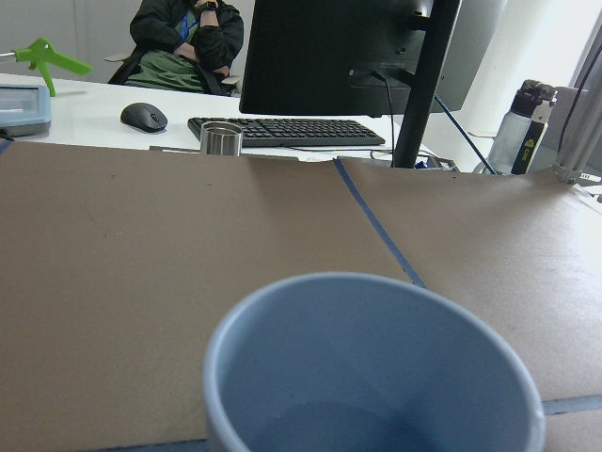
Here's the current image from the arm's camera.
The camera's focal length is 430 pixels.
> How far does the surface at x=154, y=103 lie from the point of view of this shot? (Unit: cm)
That's 105.4 cm.
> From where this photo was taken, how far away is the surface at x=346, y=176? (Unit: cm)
57.7 cm or so.
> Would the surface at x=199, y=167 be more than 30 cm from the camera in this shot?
Yes
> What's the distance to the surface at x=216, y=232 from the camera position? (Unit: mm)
406 mm, roughly.
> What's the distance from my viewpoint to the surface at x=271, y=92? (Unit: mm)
I'd say 630 mm.
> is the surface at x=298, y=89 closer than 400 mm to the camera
No
